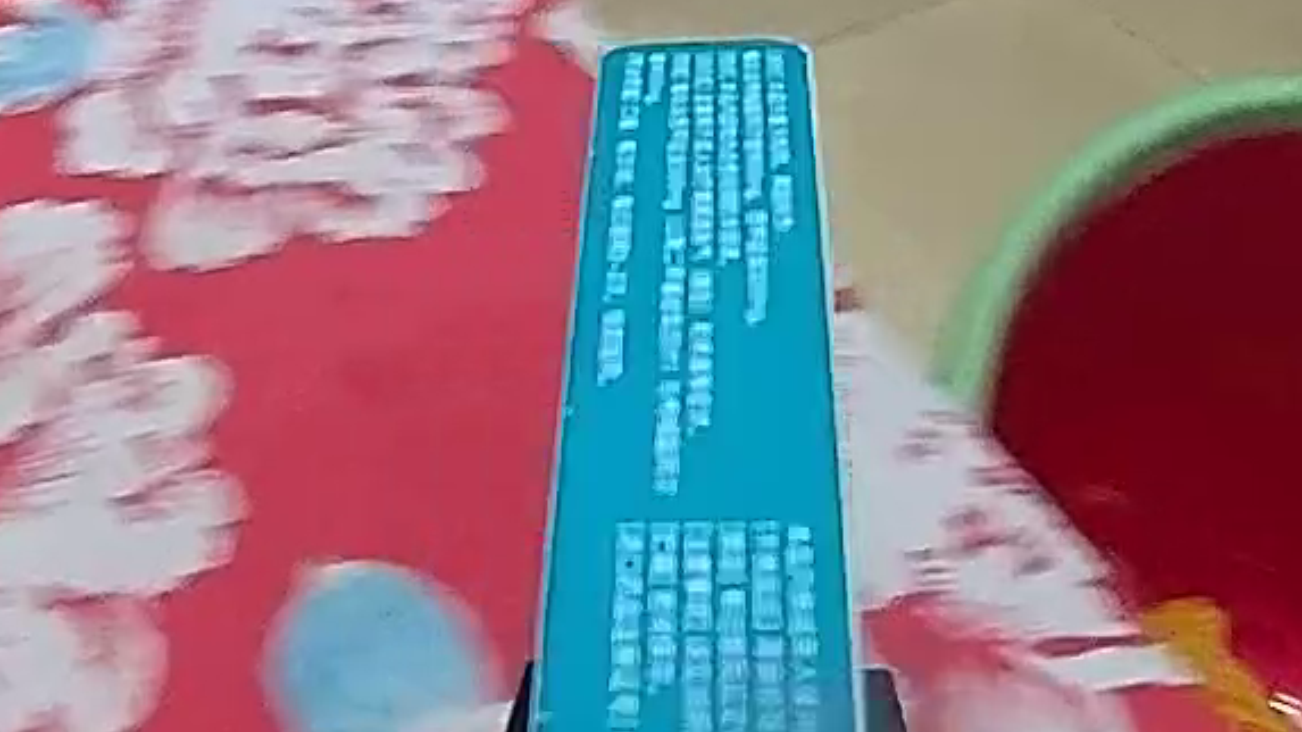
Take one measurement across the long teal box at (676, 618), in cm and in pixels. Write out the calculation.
Actual size: about 2.0 cm
Edges: (539, 618), (853, 618)
Apparent size = 853 - 539 = 314 px
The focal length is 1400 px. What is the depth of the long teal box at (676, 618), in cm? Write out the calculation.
Distance = focal length * actual size / apparent size = 1400 * 2.0 / 314 = 8.9 cm
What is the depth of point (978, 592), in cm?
22.6
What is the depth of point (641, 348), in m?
0.101
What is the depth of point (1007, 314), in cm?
30.5
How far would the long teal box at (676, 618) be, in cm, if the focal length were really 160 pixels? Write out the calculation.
Distance = focal length * actual size / apparent size = 160 * 2.0 / 314 = 1.0 cm
